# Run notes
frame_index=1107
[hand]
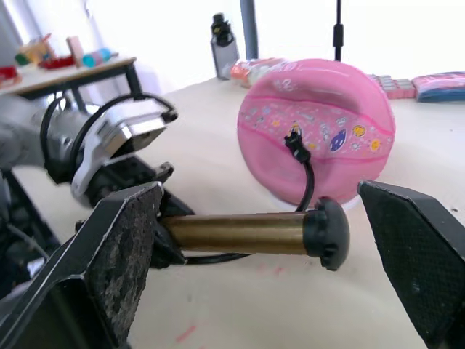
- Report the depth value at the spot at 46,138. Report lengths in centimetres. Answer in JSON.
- {"estimate_cm": 26.3}
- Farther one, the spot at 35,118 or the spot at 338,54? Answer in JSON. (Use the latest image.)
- {"estimate": "spot at 338,54"}
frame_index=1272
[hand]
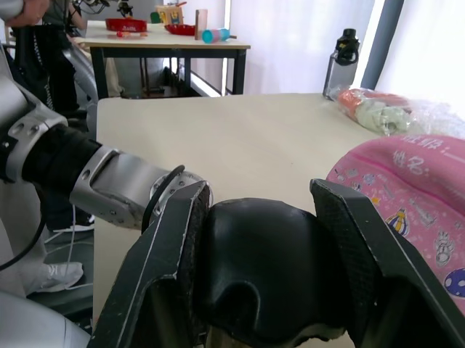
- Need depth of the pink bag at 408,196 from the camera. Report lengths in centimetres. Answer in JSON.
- {"estimate_cm": 24.0}
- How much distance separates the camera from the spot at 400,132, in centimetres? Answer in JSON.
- {"estimate_cm": 62.1}
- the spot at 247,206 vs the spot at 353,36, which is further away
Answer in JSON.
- {"estimate": "spot at 353,36"}
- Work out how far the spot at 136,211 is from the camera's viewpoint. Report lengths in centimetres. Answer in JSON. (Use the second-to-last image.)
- {"estimate_cm": 8.0}
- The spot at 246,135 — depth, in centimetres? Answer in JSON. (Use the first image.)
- {"estimate_cm": 36.0}
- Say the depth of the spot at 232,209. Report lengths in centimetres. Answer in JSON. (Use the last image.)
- {"estimate_cm": 8.4}
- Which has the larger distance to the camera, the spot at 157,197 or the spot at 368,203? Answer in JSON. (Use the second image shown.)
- {"estimate": "spot at 157,197"}
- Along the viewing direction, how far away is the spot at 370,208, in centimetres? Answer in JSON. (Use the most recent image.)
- {"estimate_cm": 6.9}
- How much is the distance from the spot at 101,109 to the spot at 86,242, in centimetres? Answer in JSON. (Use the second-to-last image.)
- {"estimate_cm": 22.1}
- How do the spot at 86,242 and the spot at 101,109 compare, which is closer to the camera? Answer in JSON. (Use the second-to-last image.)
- {"estimate": "spot at 86,242"}
